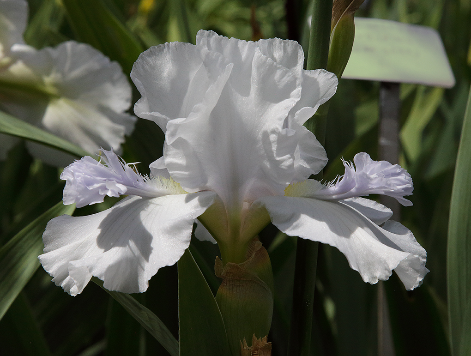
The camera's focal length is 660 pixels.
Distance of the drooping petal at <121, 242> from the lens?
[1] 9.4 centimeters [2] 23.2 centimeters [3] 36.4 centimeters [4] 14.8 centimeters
[2]
